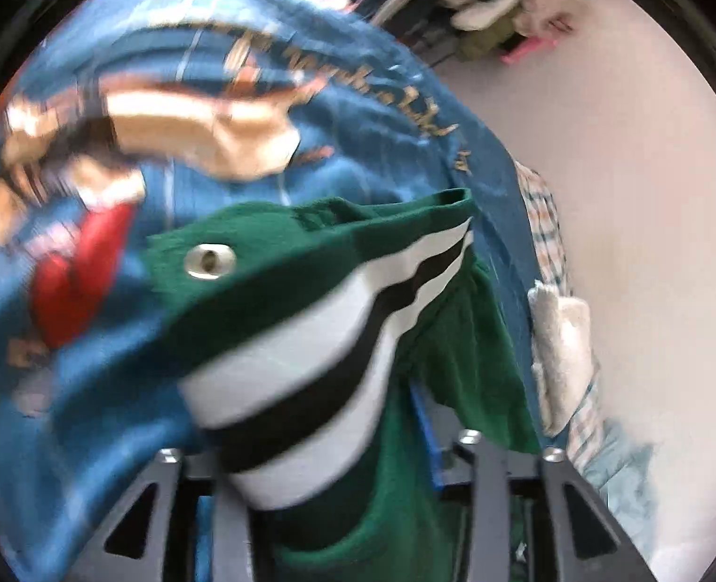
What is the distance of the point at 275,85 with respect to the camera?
0.525ft

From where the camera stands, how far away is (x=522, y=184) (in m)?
0.640

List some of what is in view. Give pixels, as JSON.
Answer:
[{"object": "metal snap", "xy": [210, 263]}]

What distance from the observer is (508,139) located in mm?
1017

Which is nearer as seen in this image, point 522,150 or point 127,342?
point 127,342

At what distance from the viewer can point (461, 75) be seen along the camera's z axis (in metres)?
1.137

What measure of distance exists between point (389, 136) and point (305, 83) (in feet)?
0.319

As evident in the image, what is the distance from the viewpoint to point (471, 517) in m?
0.045

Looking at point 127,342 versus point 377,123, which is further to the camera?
point 377,123

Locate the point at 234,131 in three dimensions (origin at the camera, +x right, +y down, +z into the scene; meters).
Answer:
(-0.066, -0.086, 0.128)

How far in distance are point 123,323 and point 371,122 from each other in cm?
24.6

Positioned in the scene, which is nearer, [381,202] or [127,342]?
[127,342]

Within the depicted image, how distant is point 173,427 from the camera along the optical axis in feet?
0.267

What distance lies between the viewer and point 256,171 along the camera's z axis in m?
0.137

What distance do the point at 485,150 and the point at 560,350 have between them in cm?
40.0

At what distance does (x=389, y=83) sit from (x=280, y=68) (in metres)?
0.162

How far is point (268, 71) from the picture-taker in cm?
15.6

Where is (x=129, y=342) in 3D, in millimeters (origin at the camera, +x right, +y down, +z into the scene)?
(-80, 17, 76)
